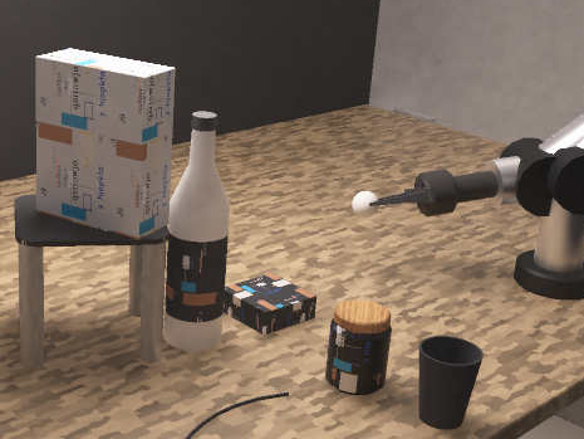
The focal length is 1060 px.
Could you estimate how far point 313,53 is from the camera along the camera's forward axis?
243.6 centimetres

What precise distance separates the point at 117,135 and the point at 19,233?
6.54 inches

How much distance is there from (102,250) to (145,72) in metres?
0.502

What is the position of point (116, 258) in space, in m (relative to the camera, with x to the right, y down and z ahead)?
(-0.269, 0.060, 1.607)

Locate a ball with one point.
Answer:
(364,204)

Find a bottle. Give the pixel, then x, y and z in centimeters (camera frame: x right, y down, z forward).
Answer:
[197,247], at (-11.6, 3.4, 129.9)

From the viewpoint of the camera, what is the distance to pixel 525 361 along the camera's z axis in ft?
4.597

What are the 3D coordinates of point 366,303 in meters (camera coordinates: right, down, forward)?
(0.090, 0.103, 1.294)

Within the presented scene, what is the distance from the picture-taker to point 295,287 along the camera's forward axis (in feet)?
4.845

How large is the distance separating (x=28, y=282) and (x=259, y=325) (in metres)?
0.327

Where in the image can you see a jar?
[358, 347]

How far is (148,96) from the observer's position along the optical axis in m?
1.190

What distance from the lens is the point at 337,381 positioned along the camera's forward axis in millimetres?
1276

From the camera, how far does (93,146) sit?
1.231m

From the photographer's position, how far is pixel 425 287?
1602mm

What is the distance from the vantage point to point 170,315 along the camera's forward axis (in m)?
1.346

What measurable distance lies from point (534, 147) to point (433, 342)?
1.588 ft
